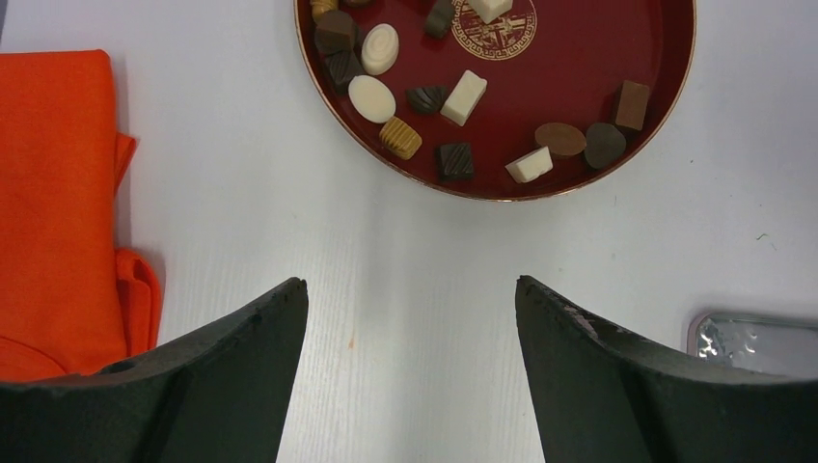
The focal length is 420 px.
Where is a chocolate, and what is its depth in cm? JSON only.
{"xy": [424, 96], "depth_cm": 30.0}
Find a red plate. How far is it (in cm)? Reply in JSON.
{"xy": [555, 58], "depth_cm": 32.8}
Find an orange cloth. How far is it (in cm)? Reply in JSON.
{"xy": [80, 301], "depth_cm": 27.8}
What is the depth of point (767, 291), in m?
0.33
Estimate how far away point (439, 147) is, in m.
0.30
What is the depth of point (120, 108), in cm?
31.0
